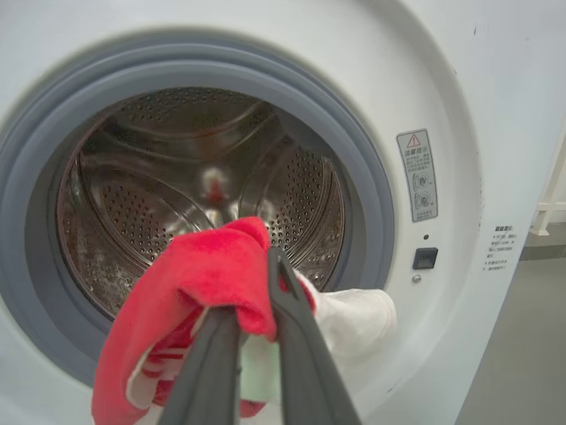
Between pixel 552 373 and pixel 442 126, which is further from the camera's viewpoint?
pixel 552 373

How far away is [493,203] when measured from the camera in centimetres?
26.0

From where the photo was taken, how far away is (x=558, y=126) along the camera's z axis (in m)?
0.247

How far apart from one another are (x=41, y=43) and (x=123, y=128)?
0.361 metres

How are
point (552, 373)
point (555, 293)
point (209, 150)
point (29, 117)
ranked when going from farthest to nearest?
1. point (555, 293)
2. point (552, 373)
3. point (209, 150)
4. point (29, 117)

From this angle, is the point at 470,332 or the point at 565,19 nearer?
the point at 565,19

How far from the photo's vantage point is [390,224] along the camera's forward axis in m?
0.265

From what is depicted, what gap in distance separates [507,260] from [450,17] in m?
0.225

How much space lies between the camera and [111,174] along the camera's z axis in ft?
1.780

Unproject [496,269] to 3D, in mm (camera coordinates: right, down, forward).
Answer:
(209, 56, 285)

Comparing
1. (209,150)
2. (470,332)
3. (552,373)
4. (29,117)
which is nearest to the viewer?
(29,117)

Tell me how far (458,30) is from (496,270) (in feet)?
0.715

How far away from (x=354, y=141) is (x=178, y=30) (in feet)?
0.480

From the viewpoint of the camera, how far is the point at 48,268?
0.241m

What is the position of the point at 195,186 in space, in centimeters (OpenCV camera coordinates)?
(-17.4, -5.1, 56.7)

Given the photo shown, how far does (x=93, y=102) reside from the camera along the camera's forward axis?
18.7 cm

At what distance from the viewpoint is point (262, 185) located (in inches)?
23.16

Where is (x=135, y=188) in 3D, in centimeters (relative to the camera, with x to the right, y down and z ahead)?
(-29.3, -4.8, 55.8)

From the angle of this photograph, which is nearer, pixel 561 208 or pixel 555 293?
pixel 555 293

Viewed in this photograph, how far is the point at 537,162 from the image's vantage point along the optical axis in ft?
0.841

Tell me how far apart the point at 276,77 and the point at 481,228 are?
222mm

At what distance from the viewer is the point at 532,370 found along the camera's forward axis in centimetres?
74.6

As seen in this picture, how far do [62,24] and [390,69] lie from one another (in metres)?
0.223
